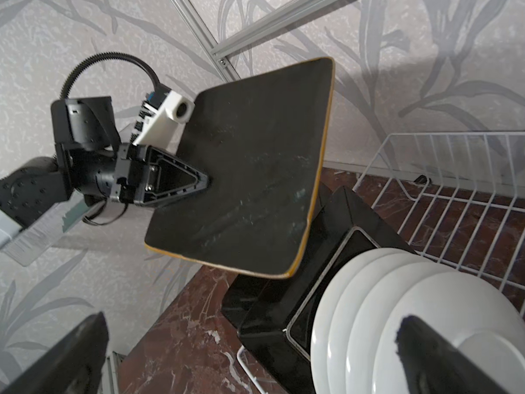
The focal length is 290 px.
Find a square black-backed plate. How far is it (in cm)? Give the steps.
Pixel: (254, 131)
Edges: (219, 266), (266, 73)
Size in the image = √((266 - 219)² + (266 - 73)²) = 199 px
Physical size ≈ 20.9 cm
Depth = focal length × physical size / size in the image = 290 × 20.9 / 199 = 30.5 cm
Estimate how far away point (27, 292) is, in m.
0.694
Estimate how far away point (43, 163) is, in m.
0.368
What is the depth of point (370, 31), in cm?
49.4
